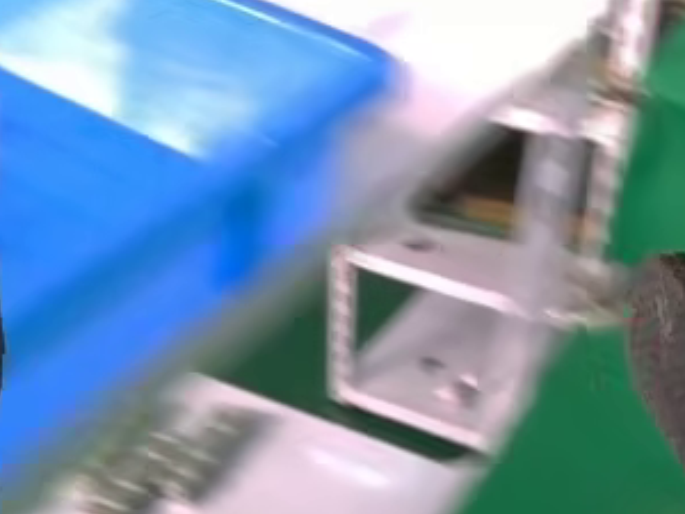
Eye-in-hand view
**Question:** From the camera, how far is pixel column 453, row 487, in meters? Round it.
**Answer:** 0.82

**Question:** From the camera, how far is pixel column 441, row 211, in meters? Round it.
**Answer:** 1.95

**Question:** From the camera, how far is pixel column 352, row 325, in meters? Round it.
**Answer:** 2.05

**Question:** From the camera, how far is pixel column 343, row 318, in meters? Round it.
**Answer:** 2.03

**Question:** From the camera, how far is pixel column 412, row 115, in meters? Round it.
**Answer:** 0.45

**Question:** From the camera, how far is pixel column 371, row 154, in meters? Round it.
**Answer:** 0.41

